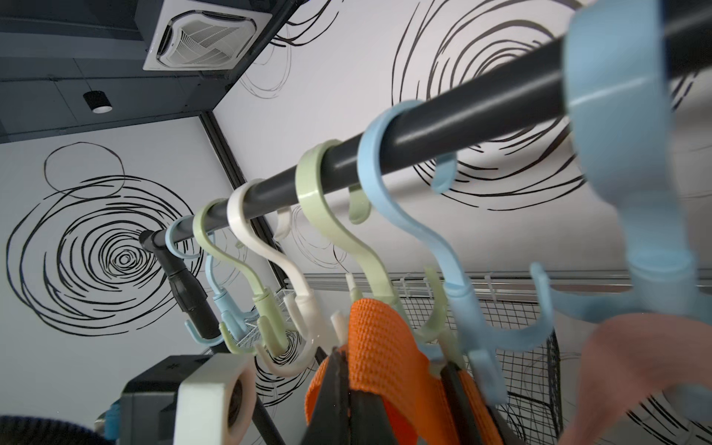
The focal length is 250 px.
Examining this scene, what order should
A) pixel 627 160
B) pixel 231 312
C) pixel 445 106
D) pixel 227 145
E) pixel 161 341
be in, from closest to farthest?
1. pixel 627 160
2. pixel 445 106
3. pixel 231 312
4. pixel 161 341
5. pixel 227 145

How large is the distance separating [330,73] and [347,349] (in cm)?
46.6

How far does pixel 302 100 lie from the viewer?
51.2cm

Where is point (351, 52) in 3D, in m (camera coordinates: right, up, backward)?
(0.005, 0.262, -0.413)

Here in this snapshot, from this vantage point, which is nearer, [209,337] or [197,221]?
[197,221]

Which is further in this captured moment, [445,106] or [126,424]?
[126,424]

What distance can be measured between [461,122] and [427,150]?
0.044 feet

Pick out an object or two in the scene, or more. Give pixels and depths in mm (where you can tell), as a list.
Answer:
- white hook (269, 250)
- strap (373, 338): 85 mm
- blue hook (616, 193)
- green hook (338, 231)

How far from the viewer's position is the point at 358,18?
1.263 feet

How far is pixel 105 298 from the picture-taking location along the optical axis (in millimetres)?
524

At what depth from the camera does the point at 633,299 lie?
0.092 m

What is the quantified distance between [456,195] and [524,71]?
0.378 metres

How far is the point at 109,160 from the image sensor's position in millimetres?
559

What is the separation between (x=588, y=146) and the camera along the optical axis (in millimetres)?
54

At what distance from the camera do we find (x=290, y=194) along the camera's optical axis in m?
0.132

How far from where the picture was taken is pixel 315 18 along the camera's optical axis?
0.425 m

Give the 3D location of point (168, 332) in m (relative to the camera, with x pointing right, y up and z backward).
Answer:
(-0.431, -0.247, -0.594)

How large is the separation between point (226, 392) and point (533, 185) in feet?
1.347
